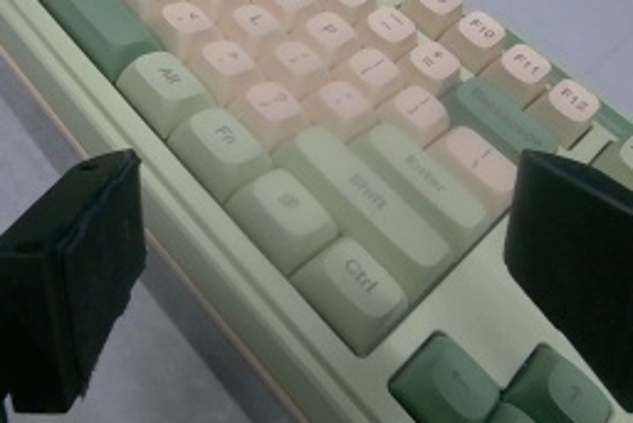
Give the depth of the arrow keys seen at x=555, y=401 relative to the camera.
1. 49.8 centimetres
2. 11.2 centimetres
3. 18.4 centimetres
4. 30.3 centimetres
2
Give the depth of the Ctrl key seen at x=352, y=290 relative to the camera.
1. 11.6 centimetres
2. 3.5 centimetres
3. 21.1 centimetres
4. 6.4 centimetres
1
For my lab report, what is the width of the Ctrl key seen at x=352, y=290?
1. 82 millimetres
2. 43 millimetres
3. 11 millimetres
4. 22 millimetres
4
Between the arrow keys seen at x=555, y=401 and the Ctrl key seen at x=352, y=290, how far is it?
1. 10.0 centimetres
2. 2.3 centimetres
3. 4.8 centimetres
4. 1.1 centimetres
3
